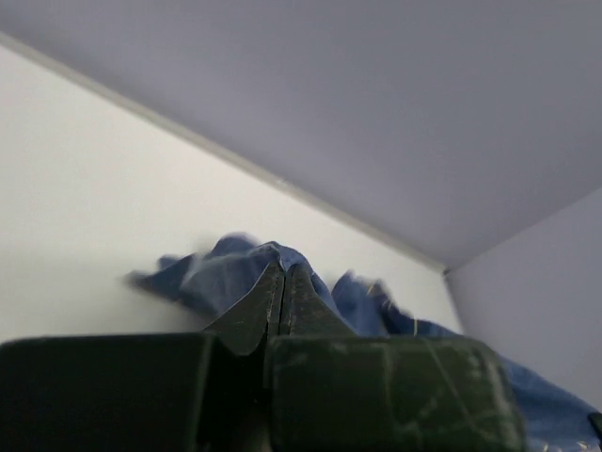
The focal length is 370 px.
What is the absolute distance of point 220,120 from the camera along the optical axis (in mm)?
627

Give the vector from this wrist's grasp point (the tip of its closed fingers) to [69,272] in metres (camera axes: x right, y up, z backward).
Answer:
(-0.229, -0.025, -0.216)

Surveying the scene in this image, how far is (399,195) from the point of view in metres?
0.776

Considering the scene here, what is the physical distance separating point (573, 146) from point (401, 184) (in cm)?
32.6

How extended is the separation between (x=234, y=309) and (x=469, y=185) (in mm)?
764

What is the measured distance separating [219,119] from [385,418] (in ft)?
2.123

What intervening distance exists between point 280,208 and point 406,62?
30.9 centimetres

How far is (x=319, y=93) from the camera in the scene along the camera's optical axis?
0.598 m

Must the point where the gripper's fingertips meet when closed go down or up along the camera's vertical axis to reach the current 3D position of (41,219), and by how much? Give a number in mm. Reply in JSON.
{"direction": "up", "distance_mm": 28}

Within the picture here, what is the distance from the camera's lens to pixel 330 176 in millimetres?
731

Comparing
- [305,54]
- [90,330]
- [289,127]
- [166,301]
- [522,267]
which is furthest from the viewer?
[522,267]

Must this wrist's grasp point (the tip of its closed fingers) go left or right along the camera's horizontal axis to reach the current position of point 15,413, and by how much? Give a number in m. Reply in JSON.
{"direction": "left", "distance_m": 0.019}

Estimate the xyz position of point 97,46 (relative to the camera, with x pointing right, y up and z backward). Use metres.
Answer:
(-0.299, 0.268, -0.528)

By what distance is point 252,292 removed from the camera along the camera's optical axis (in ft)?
0.368

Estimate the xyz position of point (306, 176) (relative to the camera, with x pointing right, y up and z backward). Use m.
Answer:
(0.005, 0.108, -0.728)

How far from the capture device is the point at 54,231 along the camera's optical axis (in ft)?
1.252

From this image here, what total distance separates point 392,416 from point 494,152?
30.53 inches

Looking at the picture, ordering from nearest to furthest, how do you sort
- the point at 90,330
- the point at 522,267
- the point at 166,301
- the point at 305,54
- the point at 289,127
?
the point at 90,330 → the point at 166,301 → the point at 305,54 → the point at 289,127 → the point at 522,267

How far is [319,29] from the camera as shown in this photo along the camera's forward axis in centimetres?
52.2

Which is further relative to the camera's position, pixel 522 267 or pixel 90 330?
pixel 522 267

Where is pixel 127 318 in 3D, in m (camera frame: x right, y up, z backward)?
(-0.179, -0.089, -0.371)

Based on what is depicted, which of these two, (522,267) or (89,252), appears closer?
(89,252)

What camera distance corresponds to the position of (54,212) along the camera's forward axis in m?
0.393

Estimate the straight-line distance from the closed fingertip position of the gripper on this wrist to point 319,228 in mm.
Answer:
542

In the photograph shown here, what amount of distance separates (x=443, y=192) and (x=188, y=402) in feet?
2.640

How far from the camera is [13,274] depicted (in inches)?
13.27

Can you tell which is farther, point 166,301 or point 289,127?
point 289,127
